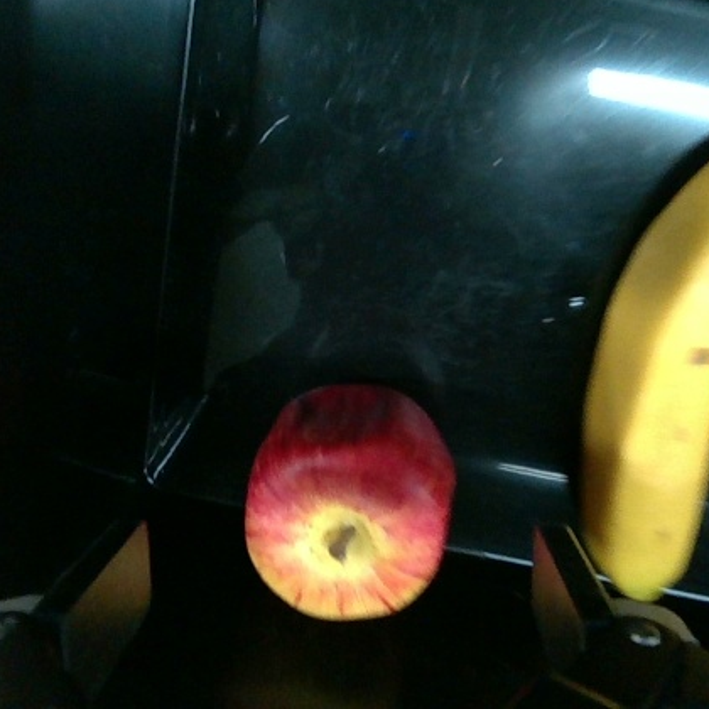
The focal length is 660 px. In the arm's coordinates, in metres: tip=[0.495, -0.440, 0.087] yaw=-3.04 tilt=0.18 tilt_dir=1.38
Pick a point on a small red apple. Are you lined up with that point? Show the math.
Small red apple: pixel (348, 503)
Where the gripper would land: (351, 501)
Offset right in the image ≈ 0.000 m
Offset up in the image ≈ -0.001 m
Image right, in the arm's axes = (cos(yaw), sin(yaw)) = (cos(-3.04), sin(-3.04)) = (-0.995, -0.101)
Image up, in the arm's axes = (-sin(yaw), cos(yaw)) = (0.101, -0.995)
Move = offset right · image right + offset up · image up = 0.000 · (-0.995, -0.101) + (-0.001) · (0.101, -0.995) = (0.000, 0.001) m
Target = tip + move = (0.495, -0.440) + (0.000, 0.001) = (0.495, -0.439) m
Distance to move = √(0.000² + 0.001²) = 0.001 m
Lined up (within 0.02 m)? 0.001 < 0.02, so yes
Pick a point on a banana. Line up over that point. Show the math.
Banana: pixel (681, 372)
Where the gripper would land: (351, 501)
Offset right in the image ≈ 0.100 m
Offset up in the image ≈ 0.032 m
Image right, in the arm's axes = (cos(yaw), sin(yaw)) = (cos(-3.04), sin(-3.04)) = (-0.995, -0.101)
Image up, in the arm's axes = (-sin(yaw), cos(yaw)) = (0.101, -0.995)
Move = offset right · image right + offset up · image up = 0.100 · (-0.995, -0.101) + 0.032 · (0.101, -0.995) = (-0.096, -0.042) m
Target = tip + move = (0.495, -0.440) + (-0.096, -0.042) = (0.399, -0.482) m
Distance to move = √((-0.096)² + (-0.042)²) = 0.105 m
Lined up before moving (within 0.02 m)? 0.105 ≥ 0.02, so no
